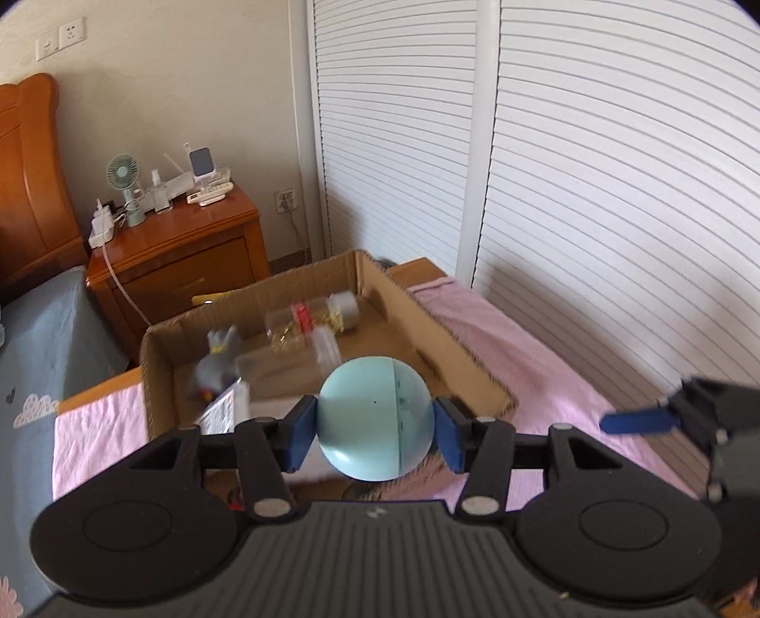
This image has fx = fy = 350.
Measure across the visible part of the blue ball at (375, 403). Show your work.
Real span ~ 5.3 cm
Edges: (375, 356), (375, 481)
Span in pixels = 481 - 356 = 125 px
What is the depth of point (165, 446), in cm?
8.1
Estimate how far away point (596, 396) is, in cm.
31.1
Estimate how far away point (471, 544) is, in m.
0.049
